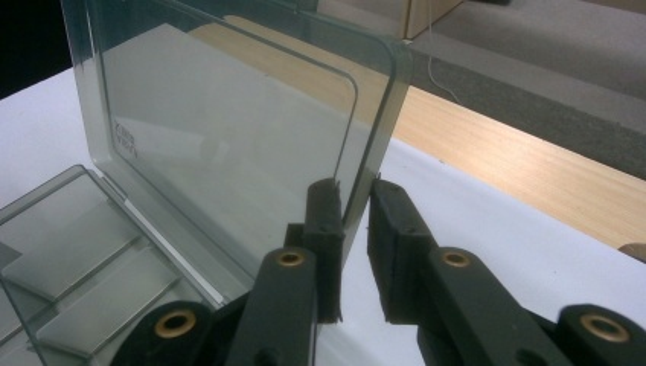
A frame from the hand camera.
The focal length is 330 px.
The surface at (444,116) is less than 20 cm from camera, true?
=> no
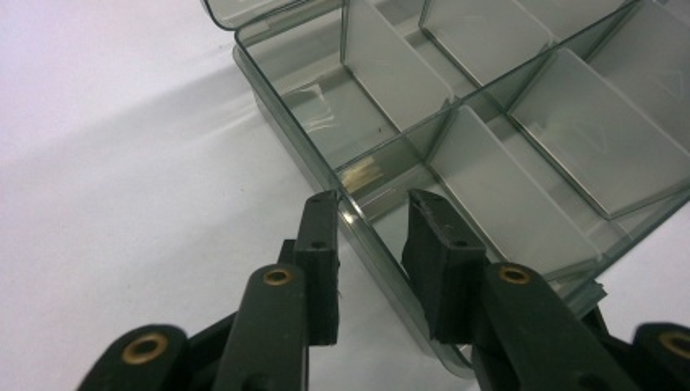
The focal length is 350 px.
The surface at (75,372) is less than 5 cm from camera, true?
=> no
